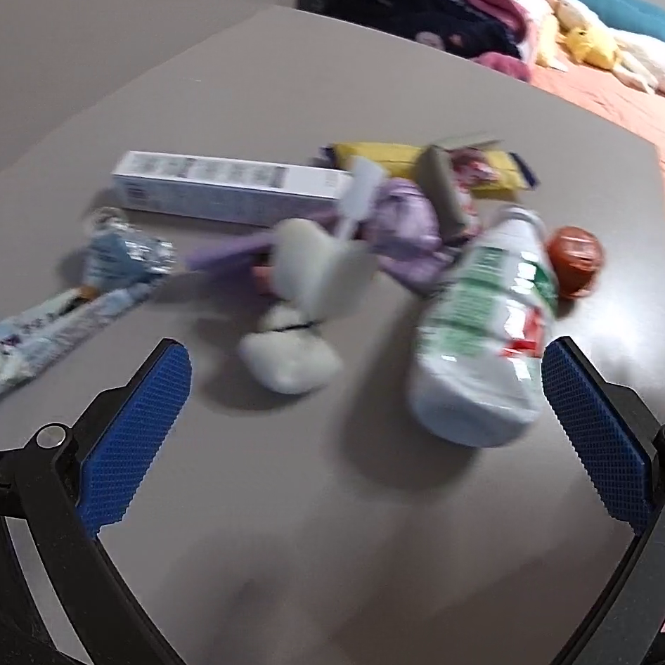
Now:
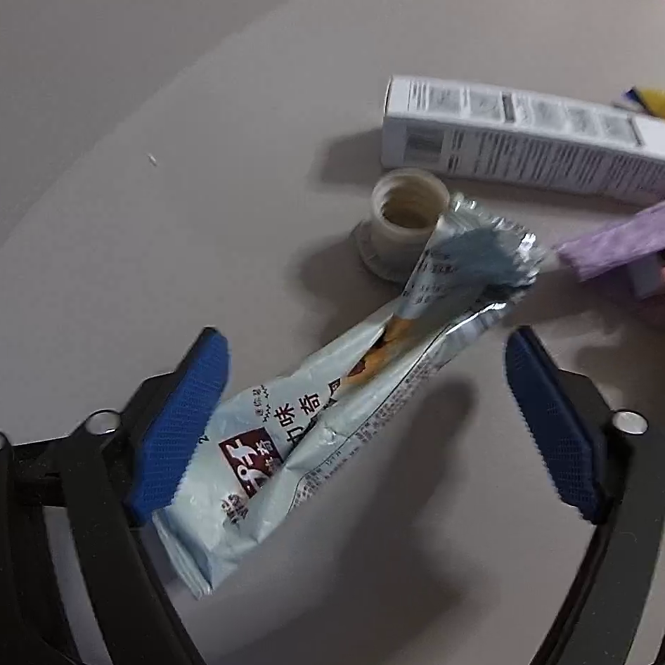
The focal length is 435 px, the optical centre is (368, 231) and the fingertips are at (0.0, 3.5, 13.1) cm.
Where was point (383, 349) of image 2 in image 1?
[76, 300]
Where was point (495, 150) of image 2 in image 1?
[175, 195]
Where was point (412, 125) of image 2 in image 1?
[126, 181]
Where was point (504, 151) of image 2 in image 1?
[180, 195]
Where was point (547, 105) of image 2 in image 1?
[219, 164]
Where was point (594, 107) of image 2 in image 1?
[259, 162]
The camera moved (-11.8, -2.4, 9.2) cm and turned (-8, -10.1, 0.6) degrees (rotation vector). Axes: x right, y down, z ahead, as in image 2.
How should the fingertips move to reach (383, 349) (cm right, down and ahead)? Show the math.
Same point in image 1: (76, 300)
Lens distortion: too large to triangulate
Depth by eye ~ 11.7 cm
Right of the camera = (x - centre x) * depth / focal length = (383 - 368) * 11.7 / 435 = 0.4 cm
Down from the camera = (y - centre y) * depth / focal length = (349 - 231) * 11.7 / 435 = 3.2 cm
From the fingertips = (right, down, depth) - fingertips = (0.4, 3.2, 11.7) - (0.0, 3.5, 13.1) = (0.4, -0.3, -1.4) cm
Would closing now pinch that exact spot? yes
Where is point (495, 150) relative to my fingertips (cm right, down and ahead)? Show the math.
Same point in image 1: (175, 195)
Lens distortion: too large to triangulate
Depth by eye ~ 15.6 cm
Right of the camera ~ 4.7 cm
Down from the camera ~ -3.0 cm
From the fingertips = (right, down, depth) - fingertips = (4.7, -3.0, 15.6) - (0.0, 3.5, 13.1) = (4.7, -6.5, 2.5) cm
Would closing now pinch that exact spot? no
